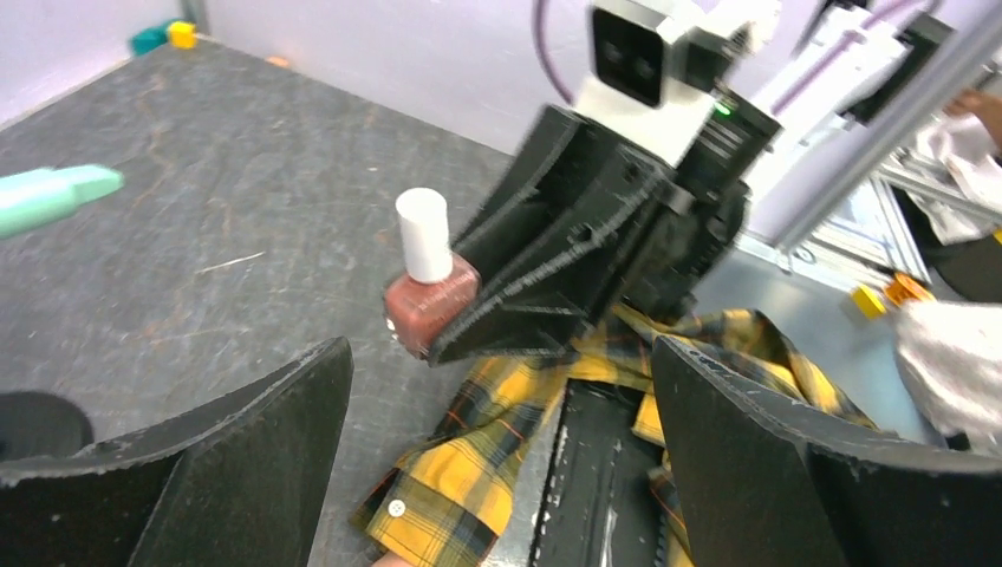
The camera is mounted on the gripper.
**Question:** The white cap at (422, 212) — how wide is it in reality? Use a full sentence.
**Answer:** Measured across, the white cap at (422, 212) comes to 0.016 metres.

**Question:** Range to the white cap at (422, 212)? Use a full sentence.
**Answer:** The white cap at (422, 212) is at a depth of 0.164 metres.

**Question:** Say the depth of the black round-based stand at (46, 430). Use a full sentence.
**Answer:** Measured from the camera, the black round-based stand at (46, 430) is 0.394 metres away.

